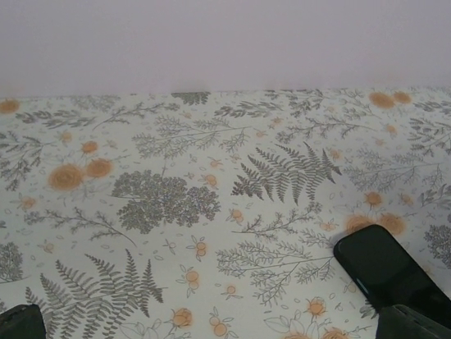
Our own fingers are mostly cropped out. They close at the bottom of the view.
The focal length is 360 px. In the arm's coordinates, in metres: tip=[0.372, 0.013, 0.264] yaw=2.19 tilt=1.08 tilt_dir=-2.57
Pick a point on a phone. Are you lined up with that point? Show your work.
Phone: at (390, 278)
Spot straight below the gripper: below the picture
Offset right in the picture ≈ 0.216 m
Offset up in the picture ≈ 0.127 m
Picture right, in the arm's axes = (cos(yaw), sin(yaw)) = (cos(2.19), sin(2.19)) = (-0.580, 0.814)
Picture up, in the arm's axes = (-sin(yaw), cos(yaw)) = (-0.814, -0.580)
Move = offset right · picture right + offset up · picture up = 0.216 · (-0.580, 0.814) + 0.127 · (-0.814, -0.580) = (-0.229, 0.102) m
New position = tip + move = (0.372, 0.013) + (-0.229, 0.102) = (0.143, 0.115) m
Length of the move = √((-0.229)² + 0.102²) = 0.251 m
Lined up (within 0.02 m)? 0.251 ≥ 0.02, so no
